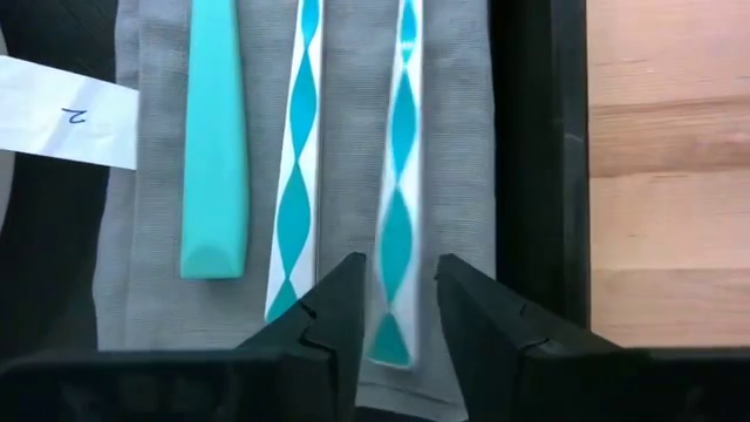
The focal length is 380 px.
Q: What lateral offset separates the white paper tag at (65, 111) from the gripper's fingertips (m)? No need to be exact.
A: Left 0.10m.
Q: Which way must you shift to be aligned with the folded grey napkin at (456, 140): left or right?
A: Right.
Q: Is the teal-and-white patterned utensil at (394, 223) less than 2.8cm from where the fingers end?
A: Yes.
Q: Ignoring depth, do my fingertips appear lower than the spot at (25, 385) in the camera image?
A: No.
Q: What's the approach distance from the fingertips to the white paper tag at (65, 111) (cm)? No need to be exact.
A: Approximately 2cm.
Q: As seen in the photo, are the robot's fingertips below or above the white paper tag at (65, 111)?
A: Below.
